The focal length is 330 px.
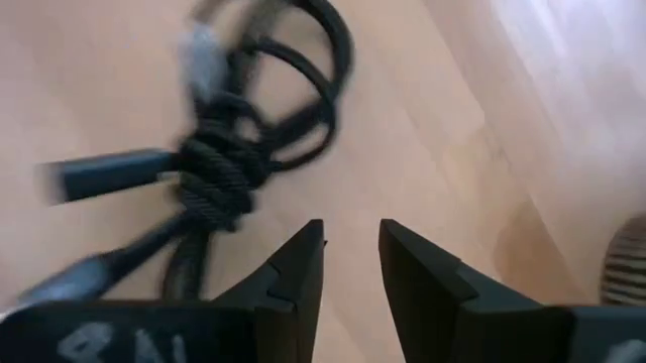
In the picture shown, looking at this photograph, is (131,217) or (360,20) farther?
(360,20)

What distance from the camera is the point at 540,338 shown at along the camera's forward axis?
40 mm

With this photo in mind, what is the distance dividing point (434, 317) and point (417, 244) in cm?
2.3

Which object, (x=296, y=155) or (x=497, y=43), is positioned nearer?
(x=296, y=155)

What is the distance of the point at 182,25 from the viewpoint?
0.152m

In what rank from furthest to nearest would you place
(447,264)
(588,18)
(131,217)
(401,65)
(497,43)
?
(588,18), (497,43), (401,65), (131,217), (447,264)

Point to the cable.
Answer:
[218, 165]

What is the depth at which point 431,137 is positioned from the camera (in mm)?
195

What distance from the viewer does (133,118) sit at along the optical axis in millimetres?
142

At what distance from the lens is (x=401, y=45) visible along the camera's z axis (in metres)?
0.194

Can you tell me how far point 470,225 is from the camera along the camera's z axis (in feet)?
0.657

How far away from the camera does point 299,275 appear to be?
69mm

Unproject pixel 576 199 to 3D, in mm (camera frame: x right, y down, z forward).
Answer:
(183, 12, 234)

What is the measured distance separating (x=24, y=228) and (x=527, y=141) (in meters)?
0.277

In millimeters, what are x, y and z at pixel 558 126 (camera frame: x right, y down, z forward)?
(171, -41, 235)

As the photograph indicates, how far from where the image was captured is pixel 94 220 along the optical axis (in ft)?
0.439

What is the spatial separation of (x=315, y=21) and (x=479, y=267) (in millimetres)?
172

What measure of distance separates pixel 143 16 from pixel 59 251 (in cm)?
10.7
